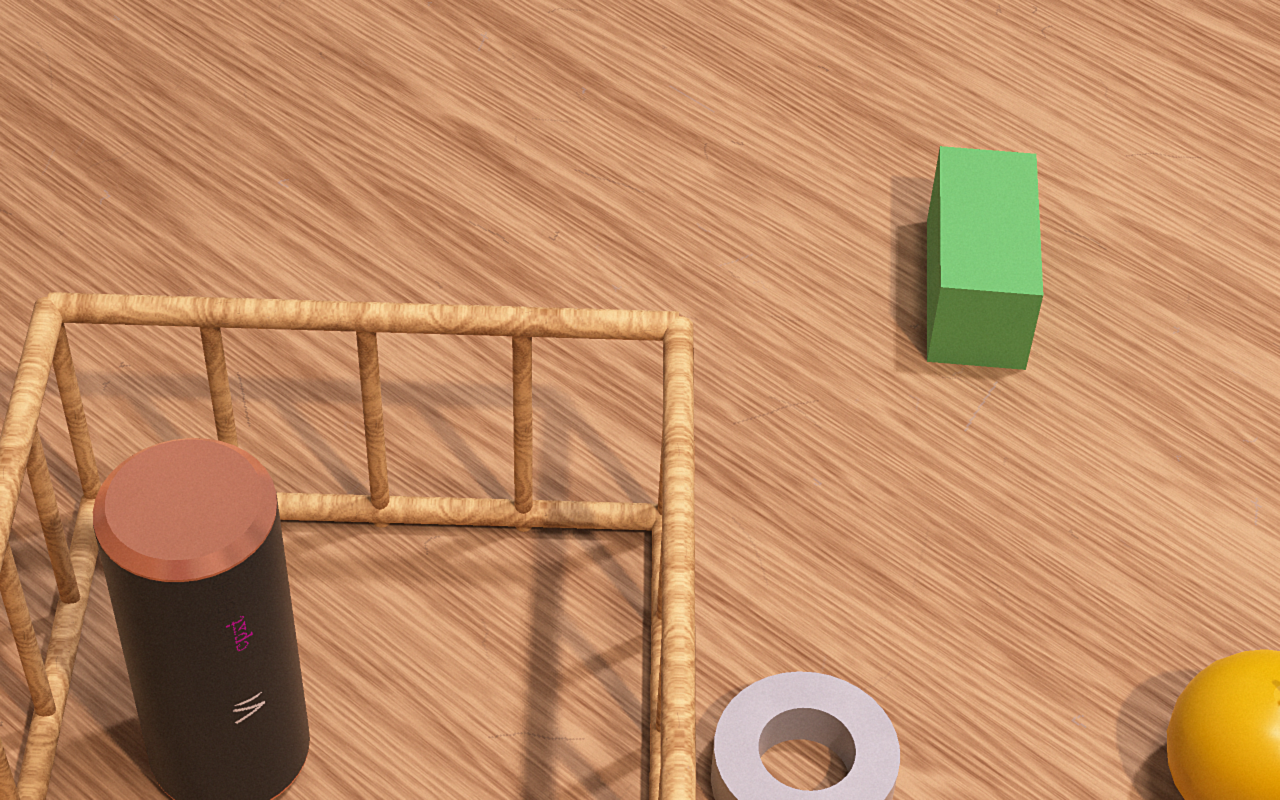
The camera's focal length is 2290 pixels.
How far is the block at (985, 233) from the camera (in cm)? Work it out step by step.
True span ~ 8.9 cm
Edges: (985, 150), (985, 366)
Span in pixels = 366 - 150 = 216 px
Distance from the camera = focal length * true span / span in pixels = 2290 * 8.9 / 216 = 94.4 cm
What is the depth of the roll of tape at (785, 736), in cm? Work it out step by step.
True span ~ 6.0 cm
Edges: (715, 736), (896, 736)
Span in pixels = 896 - 715 = 181 px
Distance from the camera = focal length * true span / span in pixels = 2290 * 6.0 / 181 = 75.9 cm
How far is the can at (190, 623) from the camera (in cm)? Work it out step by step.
True span ~ 5.2 cm
Edges: (119, 633), (292, 610)
Span in pixels = sqrt((292 - 119)**2 + (633 - 610)**2) = 175 px
Distance from the camera = focal length * true span / span in pixels = 2290 * 5.2 / 175 = 68.0 cm
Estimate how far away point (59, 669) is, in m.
0.770
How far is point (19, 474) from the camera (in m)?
0.699
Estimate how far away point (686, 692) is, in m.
0.651
